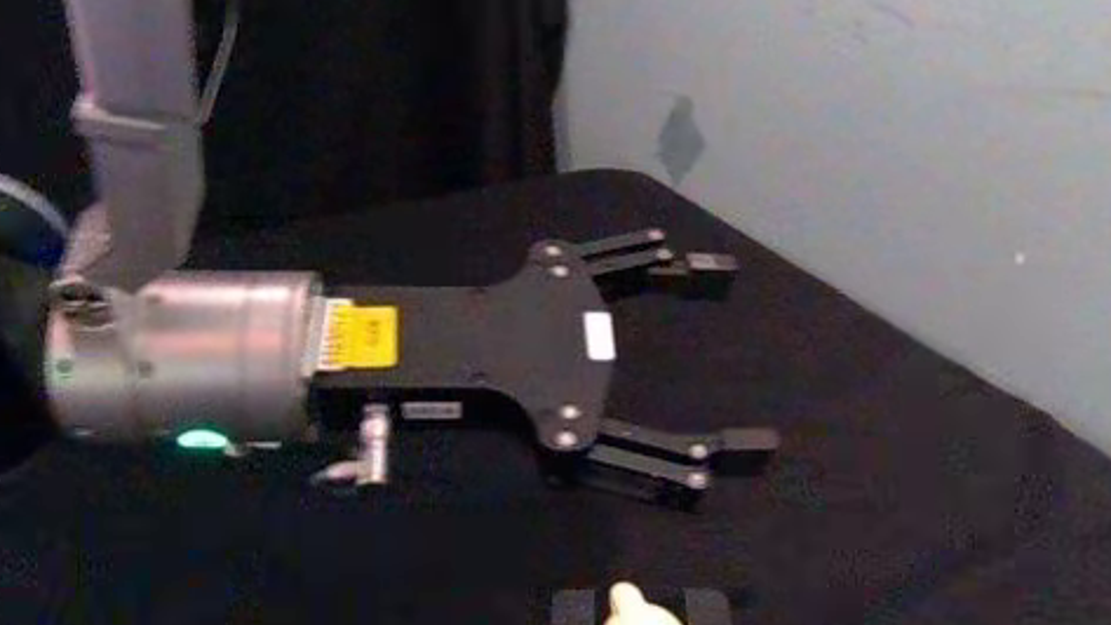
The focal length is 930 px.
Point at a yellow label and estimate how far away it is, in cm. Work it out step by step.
Position in the image: (358, 330)
Edge pixels: (325, 335), (398, 335)
Span in the image = 398 − 325 = 73 px
Actual span ≈ 2.3 cm
Depth = focal length × actual span ÷ span in the image = 930 × 2.3 ÷ 73 = 29.3 cm
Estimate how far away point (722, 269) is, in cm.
33.8
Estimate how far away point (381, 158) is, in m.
0.901
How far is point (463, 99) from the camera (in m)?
0.907
